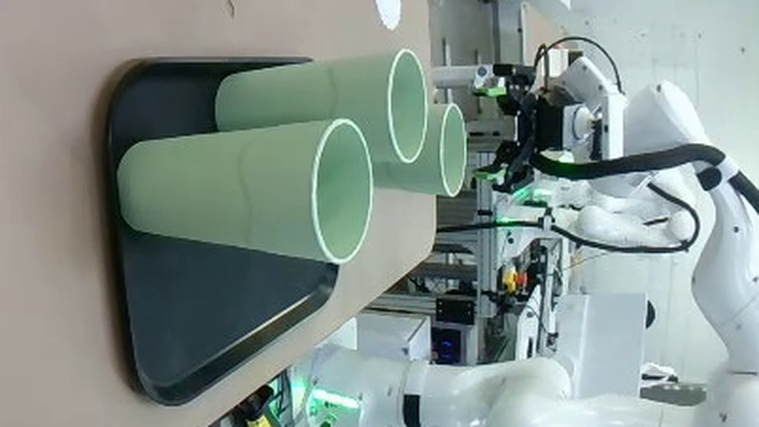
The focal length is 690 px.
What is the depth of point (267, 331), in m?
0.641
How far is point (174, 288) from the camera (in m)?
0.521
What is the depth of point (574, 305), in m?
2.601
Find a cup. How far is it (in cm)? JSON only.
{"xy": [380, 91], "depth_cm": 47.0}
